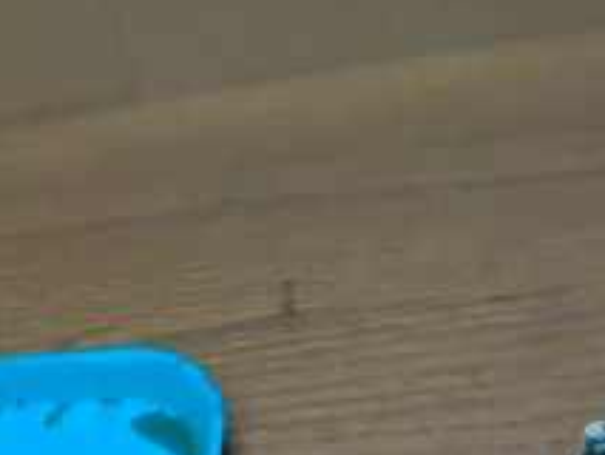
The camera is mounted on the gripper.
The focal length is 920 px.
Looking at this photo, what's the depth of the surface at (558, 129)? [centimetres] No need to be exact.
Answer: Approximately 51 cm.
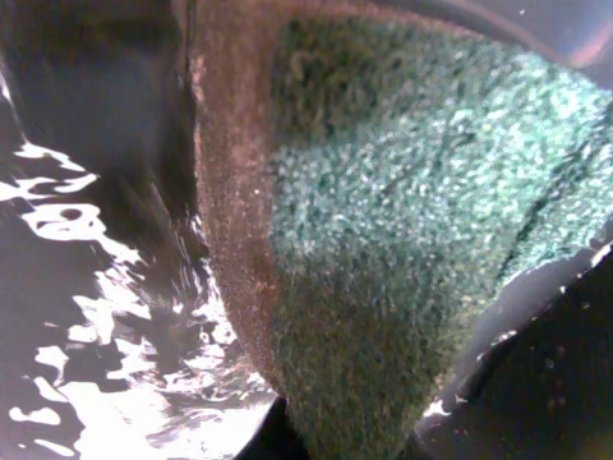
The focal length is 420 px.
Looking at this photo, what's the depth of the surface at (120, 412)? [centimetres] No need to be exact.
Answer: Approximately 10 cm.
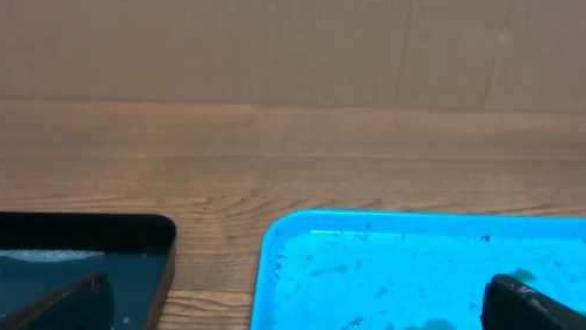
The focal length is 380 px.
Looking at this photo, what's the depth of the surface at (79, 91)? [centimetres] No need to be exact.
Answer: Approximately 61 cm.
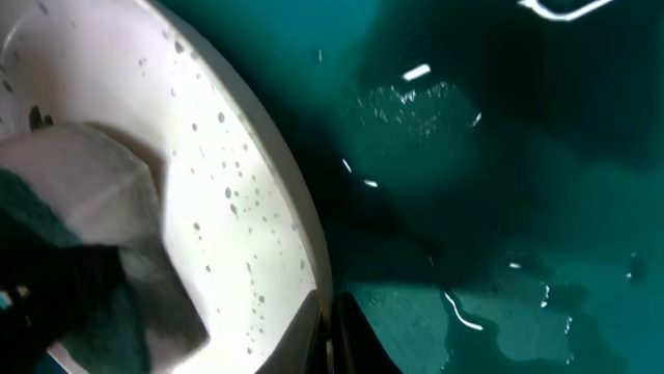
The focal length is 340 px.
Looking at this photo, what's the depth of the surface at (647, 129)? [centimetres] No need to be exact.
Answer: Approximately 7 cm.
